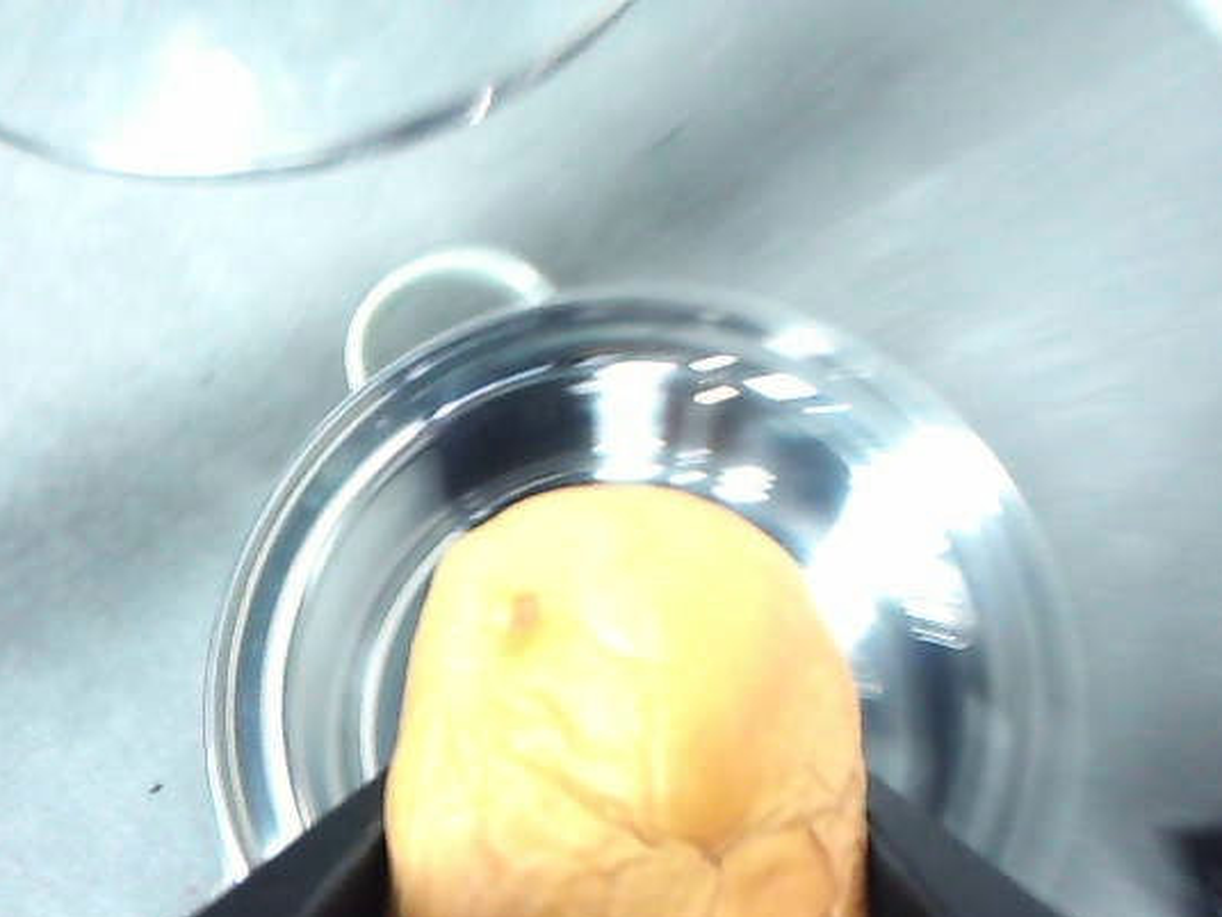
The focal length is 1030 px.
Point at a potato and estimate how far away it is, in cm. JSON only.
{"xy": [625, 808], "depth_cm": 9.0}
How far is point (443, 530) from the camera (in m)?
0.356
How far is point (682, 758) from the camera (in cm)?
9.1
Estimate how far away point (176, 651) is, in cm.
42.0
